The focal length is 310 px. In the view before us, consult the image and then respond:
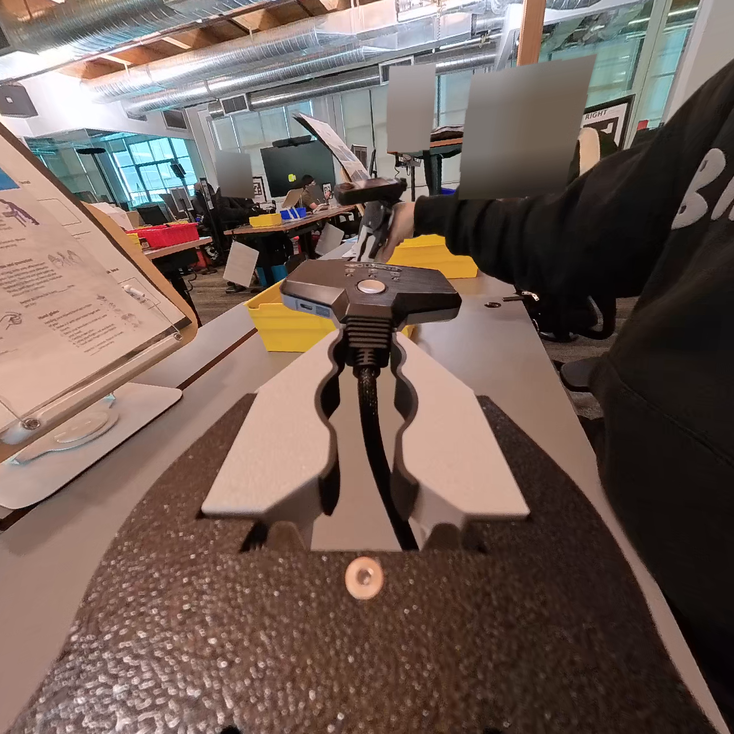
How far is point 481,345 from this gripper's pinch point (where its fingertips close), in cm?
43.8

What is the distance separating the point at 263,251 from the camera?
338.9cm

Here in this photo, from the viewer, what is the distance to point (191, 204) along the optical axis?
4531 mm

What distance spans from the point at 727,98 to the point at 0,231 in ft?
2.313

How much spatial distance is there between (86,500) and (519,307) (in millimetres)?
766

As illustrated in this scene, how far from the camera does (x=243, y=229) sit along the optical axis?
327.3cm

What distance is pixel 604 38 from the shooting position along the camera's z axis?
4.463 metres

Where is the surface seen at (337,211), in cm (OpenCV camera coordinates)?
(-39.6, -207.7, 411.5)

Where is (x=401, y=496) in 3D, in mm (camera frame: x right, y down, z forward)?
(8, 32, 75)

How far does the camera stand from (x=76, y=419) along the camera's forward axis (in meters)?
0.454

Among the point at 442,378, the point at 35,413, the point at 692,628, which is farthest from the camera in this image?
the point at 35,413

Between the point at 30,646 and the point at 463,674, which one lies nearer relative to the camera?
the point at 463,674

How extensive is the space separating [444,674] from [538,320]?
4.421ft

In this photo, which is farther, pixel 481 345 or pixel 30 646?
pixel 481 345

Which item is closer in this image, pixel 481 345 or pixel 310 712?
pixel 310 712

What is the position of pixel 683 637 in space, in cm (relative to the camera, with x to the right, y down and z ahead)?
(19.8, 16.9, 19.2)

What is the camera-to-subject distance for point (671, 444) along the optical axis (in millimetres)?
216

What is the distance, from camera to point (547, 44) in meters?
4.678

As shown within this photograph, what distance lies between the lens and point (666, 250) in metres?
0.283

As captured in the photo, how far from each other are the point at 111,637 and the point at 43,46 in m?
5.970

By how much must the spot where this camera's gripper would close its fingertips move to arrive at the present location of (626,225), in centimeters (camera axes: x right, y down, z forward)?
(30.3, -15.1, 20.6)

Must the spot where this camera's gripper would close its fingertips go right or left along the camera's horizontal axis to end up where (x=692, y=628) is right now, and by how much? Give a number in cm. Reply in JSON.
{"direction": "right", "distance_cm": 20.7}

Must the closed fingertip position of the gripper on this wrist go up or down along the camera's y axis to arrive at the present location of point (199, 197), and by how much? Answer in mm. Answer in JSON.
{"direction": "up", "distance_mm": 1875}

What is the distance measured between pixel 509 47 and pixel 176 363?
6.059m

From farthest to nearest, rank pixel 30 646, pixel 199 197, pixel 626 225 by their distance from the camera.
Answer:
pixel 199 197
pixel 626 225
pixel 30 646

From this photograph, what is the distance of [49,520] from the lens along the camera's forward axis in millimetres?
320

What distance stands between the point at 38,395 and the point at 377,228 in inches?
20.76
